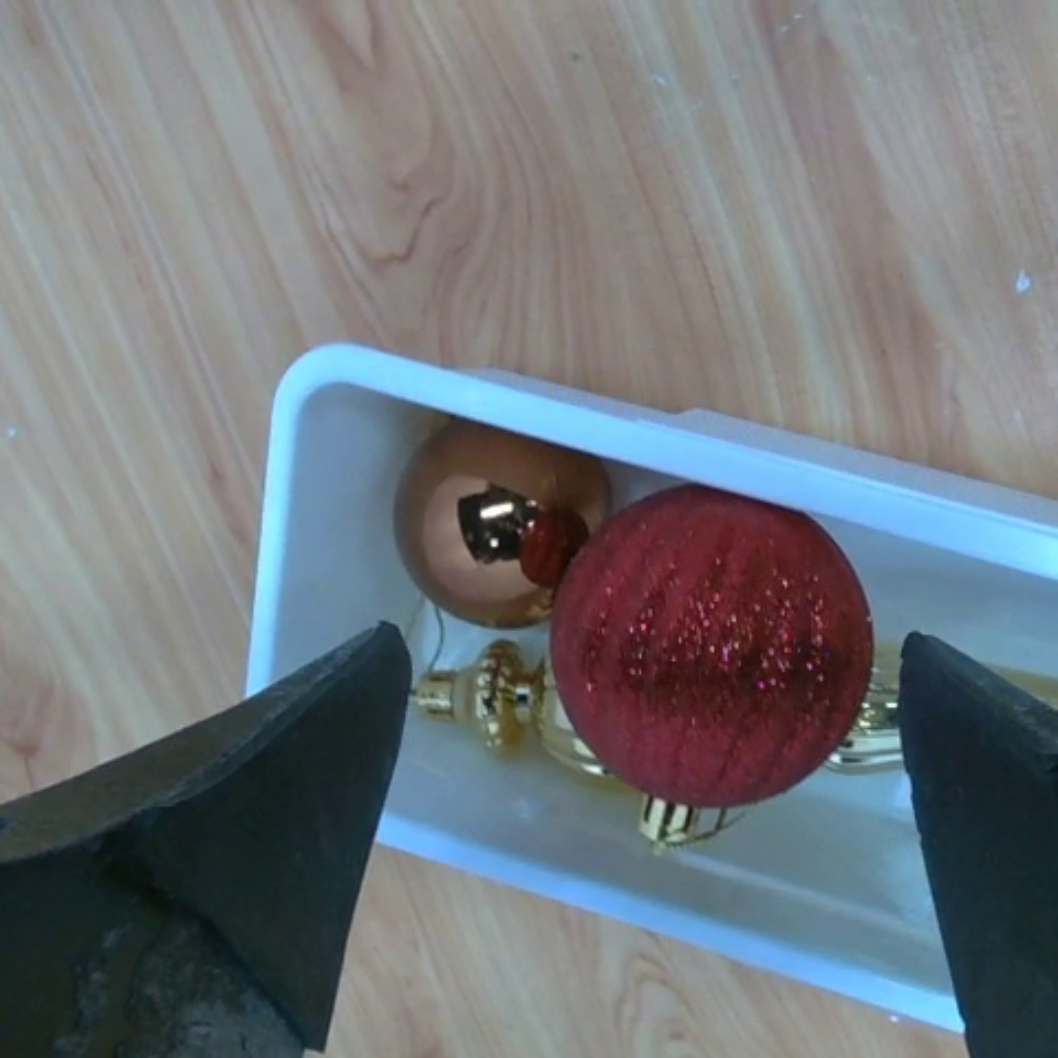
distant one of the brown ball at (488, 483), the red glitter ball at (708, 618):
the brown ball
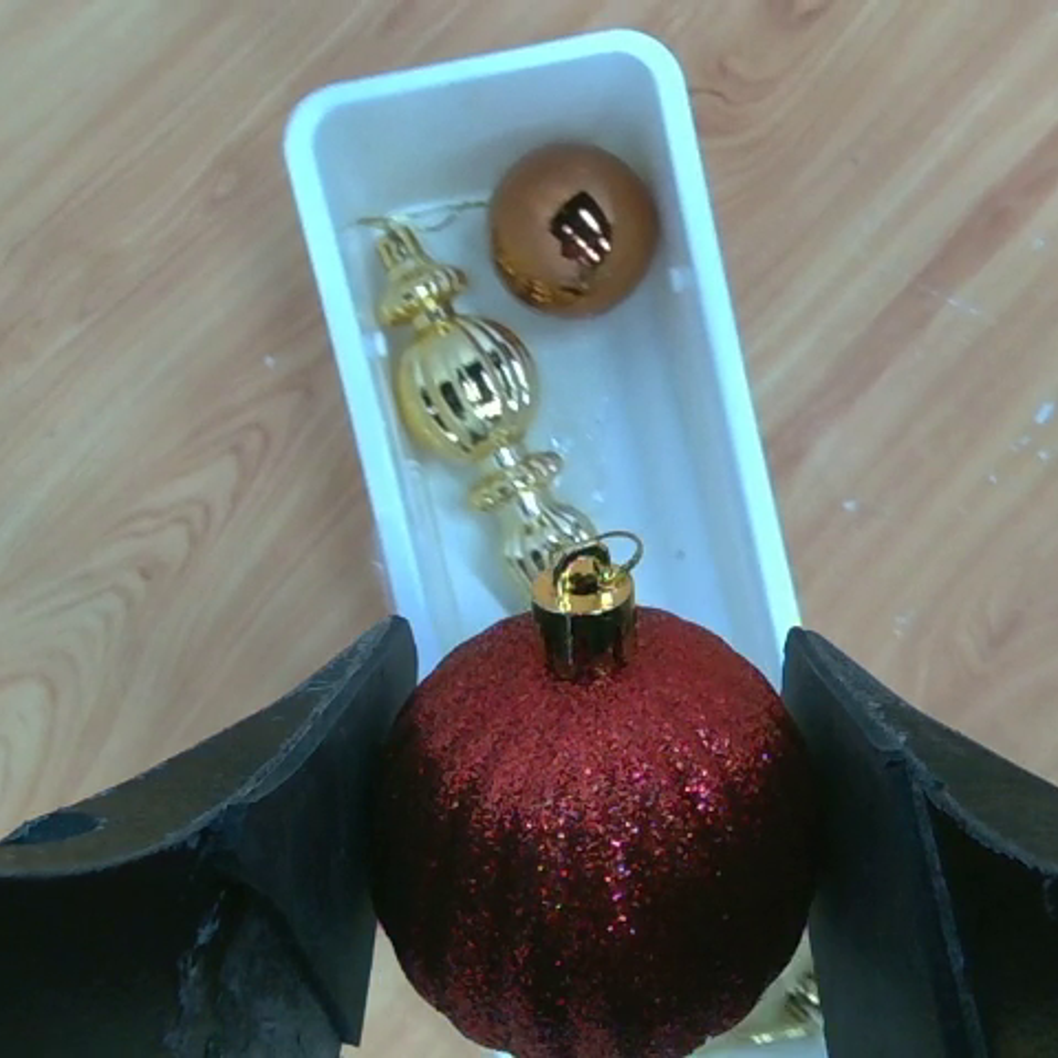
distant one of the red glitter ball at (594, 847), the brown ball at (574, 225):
the brown ball
